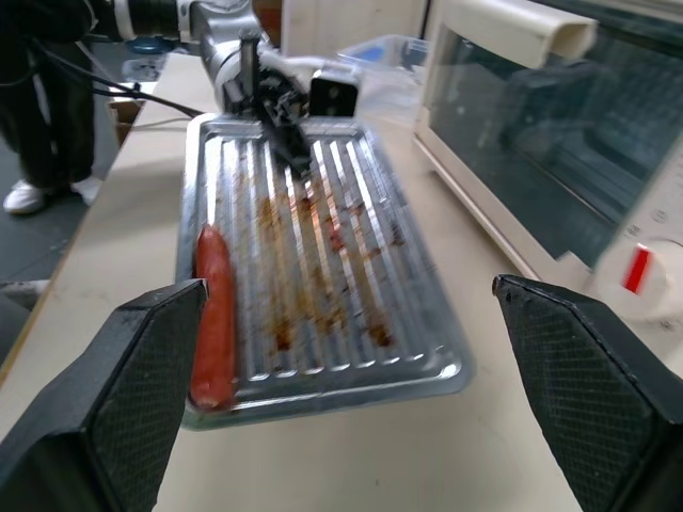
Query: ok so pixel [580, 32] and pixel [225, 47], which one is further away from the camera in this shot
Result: Pixel [225, 47], by depth.
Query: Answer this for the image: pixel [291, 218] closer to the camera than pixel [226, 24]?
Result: yep
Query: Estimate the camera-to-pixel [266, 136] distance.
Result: Close to 314 mm.
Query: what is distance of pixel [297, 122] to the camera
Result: 311 mm.
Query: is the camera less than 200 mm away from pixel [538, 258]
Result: nope
